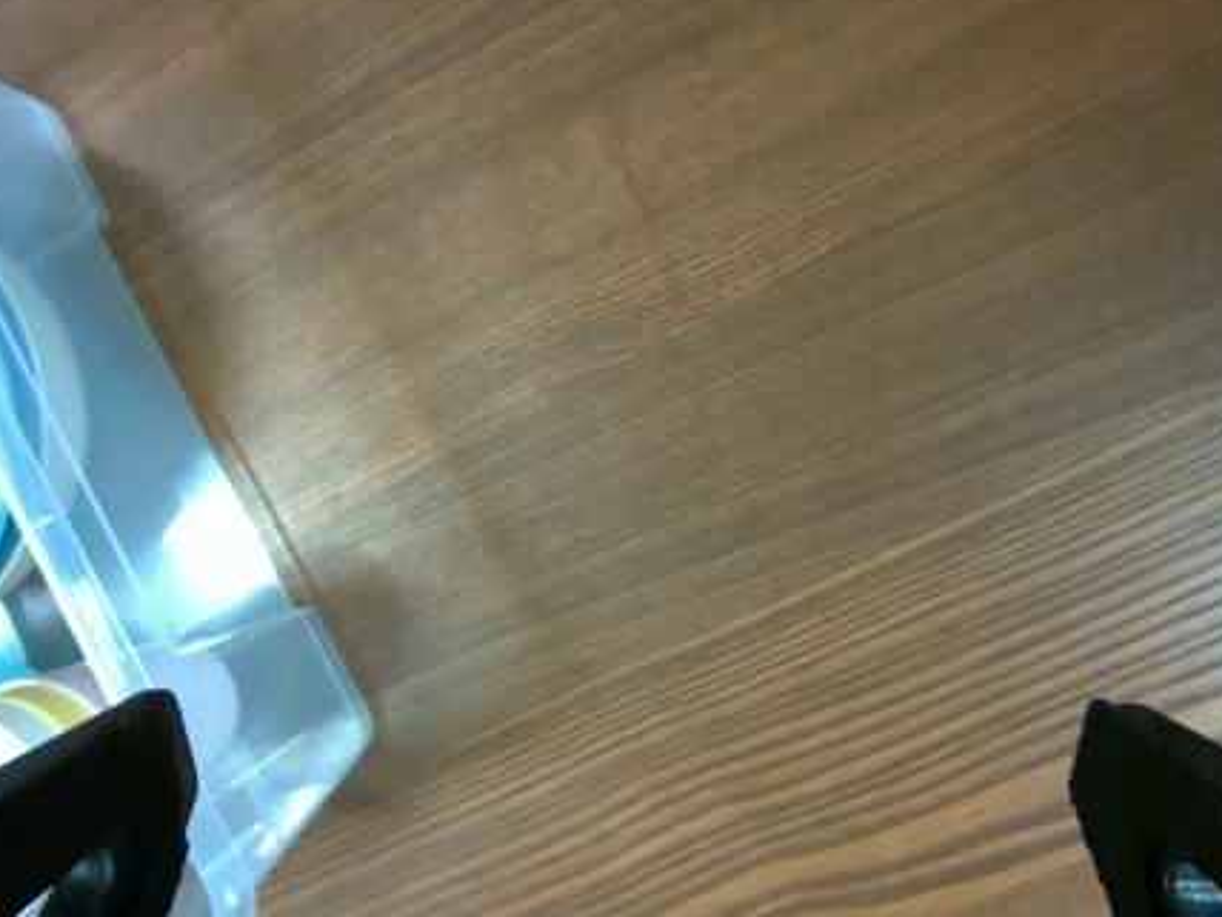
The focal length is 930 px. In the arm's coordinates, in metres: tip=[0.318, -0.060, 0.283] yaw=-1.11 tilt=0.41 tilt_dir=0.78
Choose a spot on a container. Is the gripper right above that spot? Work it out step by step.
Container: at (155, 601)
Where the gripper would land: (754, 457)
Gap right in the picture ≈ -0.209 m
Gap up in the picture ≈ -0.048 m
Picture right, in the arm's axes = (cos(yaw), sin(yaw)) = (cos(-1.11), sin(-1.11)) = (0.445, -0.896)
Picture up, in the arm's axes = (-sin(yaw), cos(yaw)) = (0.896, 0.445)
Move = gap right · picture right + gap up · picture up = -0.209 · (0.445, -0.896) + (-0.048) · (0.896, 0.445) = (-0.136, 0.166) m
Goal = tip + move = (0.318, -0.060) + (-0.136, 0.166) = (0.182, 0.106) m
Length of the move = √((-0.136)² + 0.166²) = 0.215 m
Lined up (within 0.02 m)? 0.215 ≥ 0.02, so no
